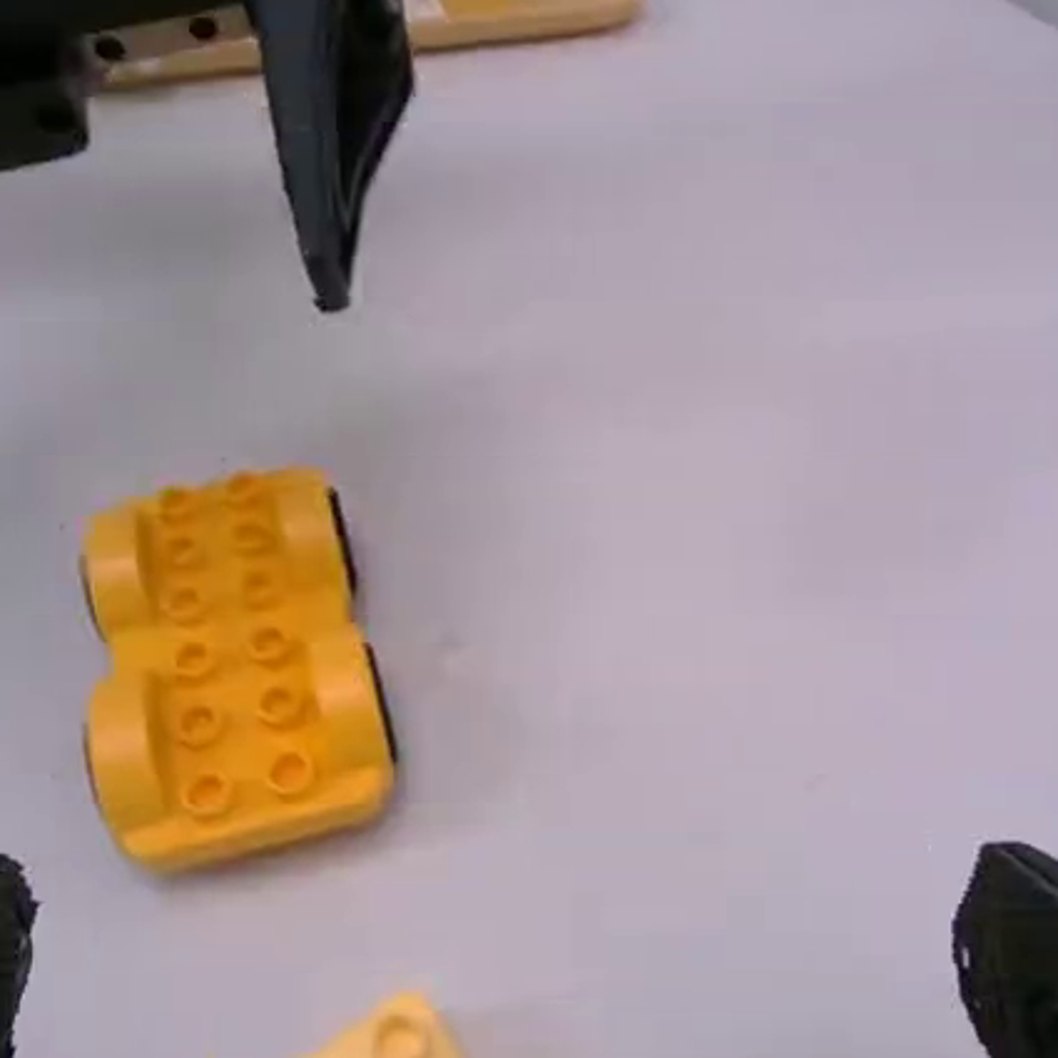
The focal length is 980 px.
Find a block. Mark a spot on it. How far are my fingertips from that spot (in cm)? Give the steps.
Where the fingertips would meet: pixel (503, 904), depth ≈ 9.5 cm
Block: pixel (252, 541), depth ≈ 22.4 cm
Ahead = object depth − fingertip depth = 22.4 − 9.5 = 12.9 cm
Right of the fingertips ≈ -5.6 cm
Down from the fingertips ≈ -3.6 cm
Straight-line distance = √(ahead² + right² + down²) = √(12.9² + (-5.6)² + (-3.6)²) = 14.5 cm
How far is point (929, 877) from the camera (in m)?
0.197
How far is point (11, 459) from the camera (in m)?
0.281
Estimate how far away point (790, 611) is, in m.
0.241
